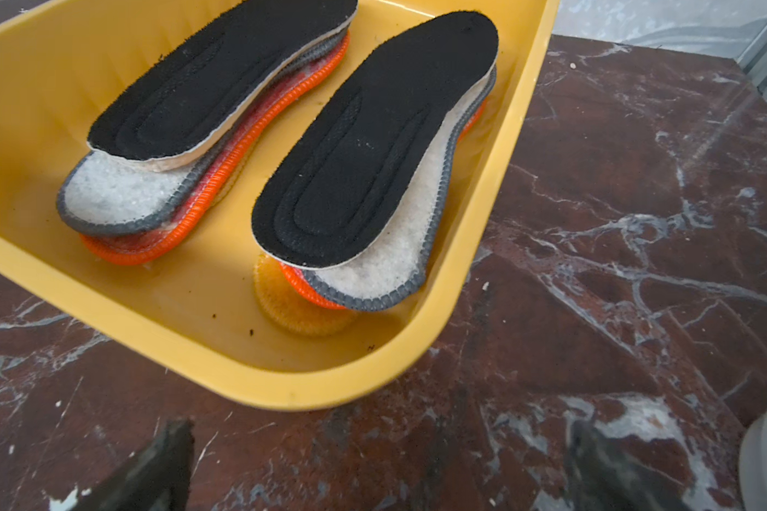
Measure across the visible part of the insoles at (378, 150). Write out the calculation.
Actual size ≈ 8.1 cm
Edge pixels: (309, 126), (450, 176)
Apparent size = √((450 - 309)² + (176 - 126)²) = 150 px
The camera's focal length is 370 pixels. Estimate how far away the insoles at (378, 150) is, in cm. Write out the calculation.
Distance from the camera = focal length · actual size / apparent size = 370 · 8.1 / 150 = 20.0 cm
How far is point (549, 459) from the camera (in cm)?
15.3
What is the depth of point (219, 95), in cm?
21.3
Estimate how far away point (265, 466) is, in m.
0.15
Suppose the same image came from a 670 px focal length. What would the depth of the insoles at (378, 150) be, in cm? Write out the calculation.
Distance from the camera = focal length · actual size / apparent size = 670 · 8.1 / 150 = 36.2 cm
